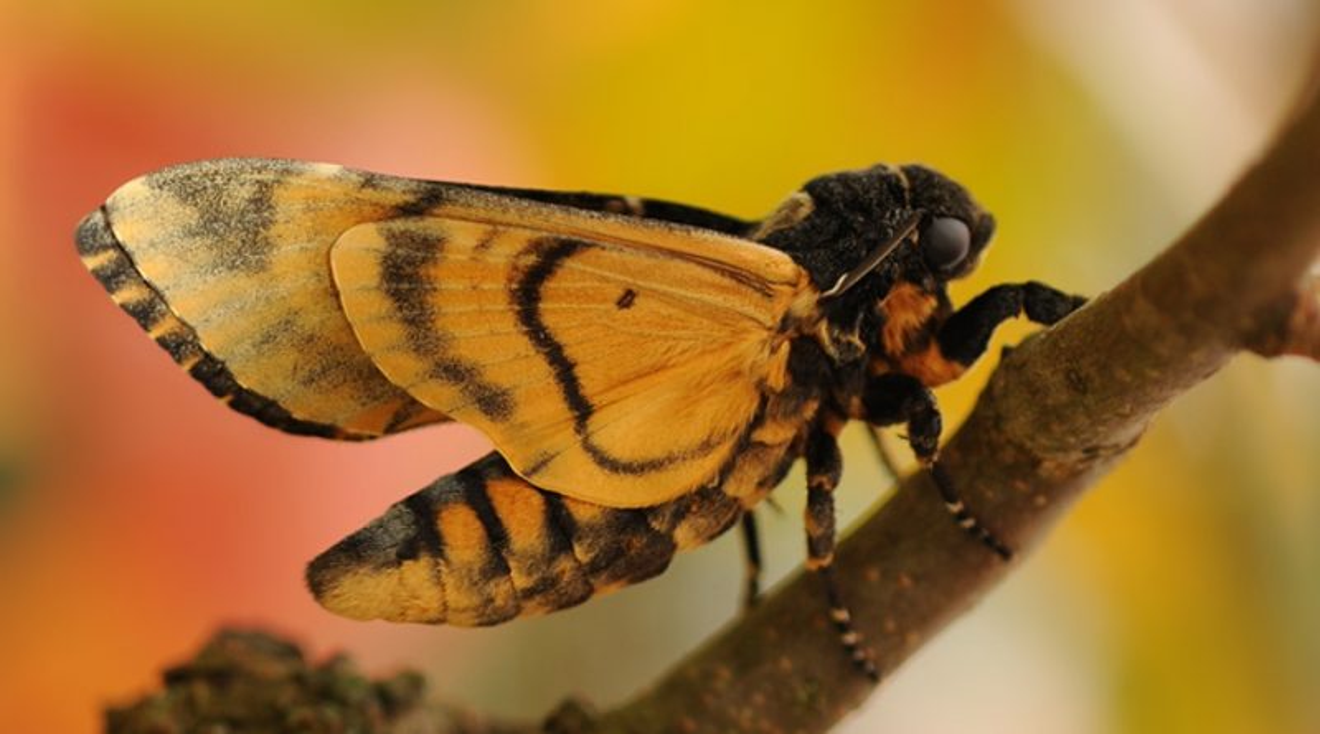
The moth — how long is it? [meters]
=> 0.056 m
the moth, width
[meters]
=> 0.024 m
